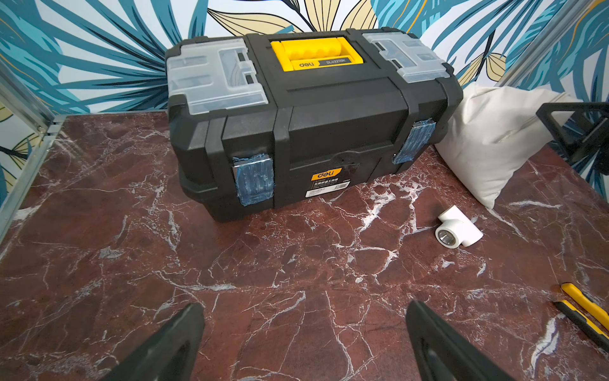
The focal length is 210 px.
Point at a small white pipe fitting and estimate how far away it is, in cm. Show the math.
Pixel: (457, 232)
Endpoints: (442, 244), (468, 218)
Size in pixels = √((468 − 442)² + (244 − 218)²) = 37 px
True size ≈ 6.0 cm
Distance = focal length × true size ÷ size in pixels = 210 × 6.0 ÷ 37 = 34.1 cm
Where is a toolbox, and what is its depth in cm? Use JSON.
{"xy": [299, 114], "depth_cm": 23.8}
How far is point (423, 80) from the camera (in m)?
0.297
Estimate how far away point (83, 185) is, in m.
0.354
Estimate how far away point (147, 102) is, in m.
0.472
